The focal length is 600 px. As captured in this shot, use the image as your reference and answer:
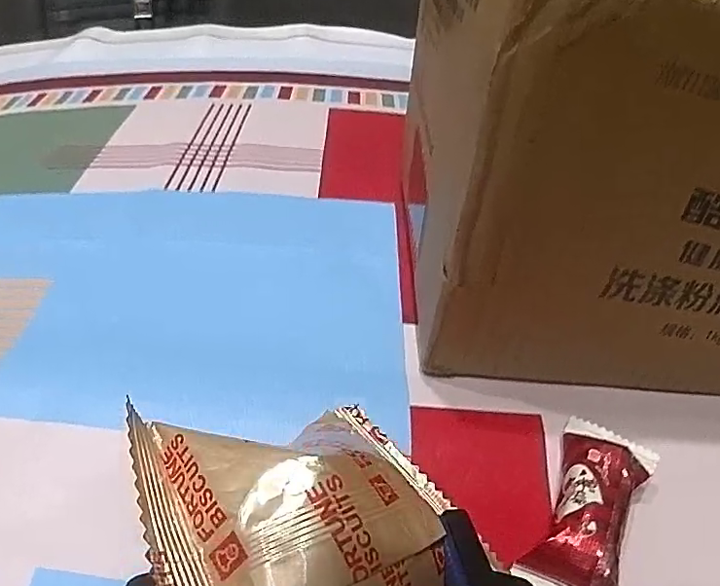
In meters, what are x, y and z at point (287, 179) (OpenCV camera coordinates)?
(-0.038, -0.061, 0.314)

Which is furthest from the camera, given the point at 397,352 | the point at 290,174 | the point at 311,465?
the point at 290,174

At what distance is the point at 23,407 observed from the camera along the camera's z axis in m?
0.18

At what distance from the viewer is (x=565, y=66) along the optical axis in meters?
0.13

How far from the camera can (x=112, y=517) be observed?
0.518ft

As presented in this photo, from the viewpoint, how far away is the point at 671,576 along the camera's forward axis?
0.514 feet

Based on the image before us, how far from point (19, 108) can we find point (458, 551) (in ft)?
1.48

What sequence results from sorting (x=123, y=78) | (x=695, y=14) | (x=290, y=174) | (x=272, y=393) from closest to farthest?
(x=695, y=14) → (x=272, y=393) → (x=290, y=174) → (x=123, y=78)

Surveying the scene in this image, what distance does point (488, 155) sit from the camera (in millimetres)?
154

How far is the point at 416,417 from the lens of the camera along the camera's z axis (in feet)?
0.64

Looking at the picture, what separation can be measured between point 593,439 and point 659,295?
0.05 meters

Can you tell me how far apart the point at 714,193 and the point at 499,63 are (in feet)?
0.25

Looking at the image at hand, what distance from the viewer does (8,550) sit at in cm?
14.3

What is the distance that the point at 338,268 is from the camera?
25.7 centimetres

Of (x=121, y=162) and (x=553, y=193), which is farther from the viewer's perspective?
(x=121, y=162)

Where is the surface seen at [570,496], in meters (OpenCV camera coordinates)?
(0.063, 0.058, 0.161)

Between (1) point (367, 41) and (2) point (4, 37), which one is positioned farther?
(2) point (4, 37)

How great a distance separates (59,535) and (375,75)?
406mm

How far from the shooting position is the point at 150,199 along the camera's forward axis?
29.2 cm

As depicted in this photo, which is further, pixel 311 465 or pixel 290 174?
pixel 290 174

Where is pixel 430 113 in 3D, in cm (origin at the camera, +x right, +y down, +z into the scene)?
(2.8, -7.0, 22.5)

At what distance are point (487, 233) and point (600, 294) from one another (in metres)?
0.05

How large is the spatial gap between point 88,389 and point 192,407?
1.56 inches
